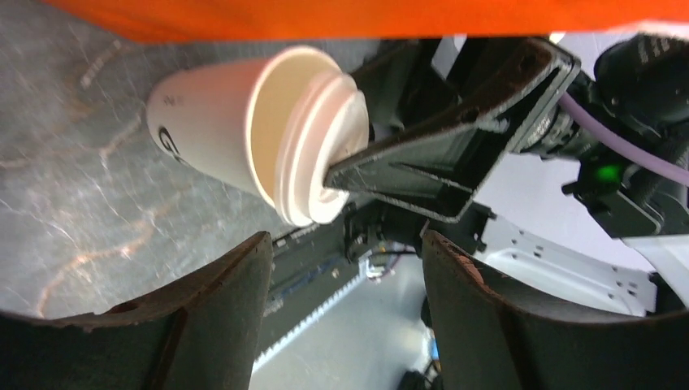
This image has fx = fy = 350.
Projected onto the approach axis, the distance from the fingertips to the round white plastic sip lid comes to 2.0 inches.
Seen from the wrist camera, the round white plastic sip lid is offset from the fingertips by 0.4 inches left.
